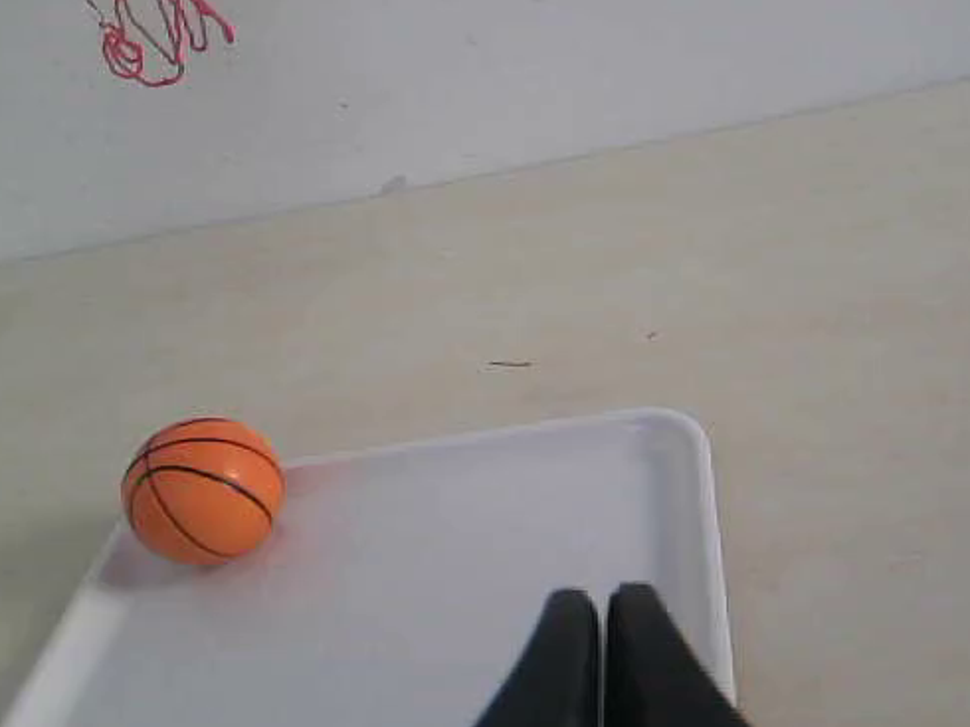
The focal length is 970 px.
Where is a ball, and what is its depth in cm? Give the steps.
Pixel: (204, 490)
Opposite edges: (203, 418), (203, 565)
Apparent size = 565 - 418 = 147 px
Actual size ~ 5.8 cm
Distance = focal length * actual size / apparent size = 970 * 5.8 / 147 = 38.3 cm
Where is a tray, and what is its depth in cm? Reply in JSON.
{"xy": [367, 718], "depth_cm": 33.2}
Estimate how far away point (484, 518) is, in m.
0.398
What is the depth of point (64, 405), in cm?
54.8
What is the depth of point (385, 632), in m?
0.361
